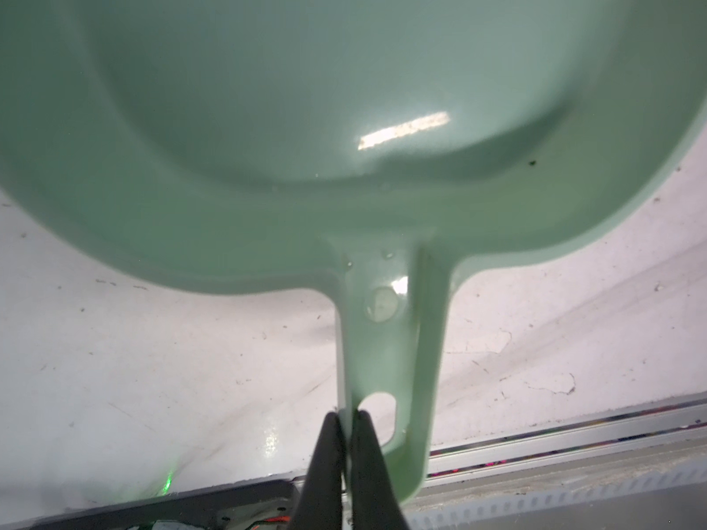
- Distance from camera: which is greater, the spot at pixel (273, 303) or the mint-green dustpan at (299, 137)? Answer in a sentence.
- For the spot at pixel (273, 303) versus the mint-green dustpan at (299, 137), the deeper object is the spot at pixel (273, 303).
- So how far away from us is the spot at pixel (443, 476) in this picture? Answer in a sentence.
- The camera is separated from the spot at pixel (443, 476) by 22.0 cm.
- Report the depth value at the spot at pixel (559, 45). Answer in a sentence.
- The range from the camera to the spot at pixel (559, 45) is 7.8 cm.
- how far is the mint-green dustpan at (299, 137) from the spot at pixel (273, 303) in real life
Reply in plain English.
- Straight-line distance, the spot at pixel (273, 303) to the mint-green dustpan at (299, 137): 6.1 cm.
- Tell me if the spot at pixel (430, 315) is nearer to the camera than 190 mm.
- yes
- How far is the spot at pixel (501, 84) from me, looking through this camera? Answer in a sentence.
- The spot at pixel (501, 84) lies at roughly 8.1 cm from the camera.
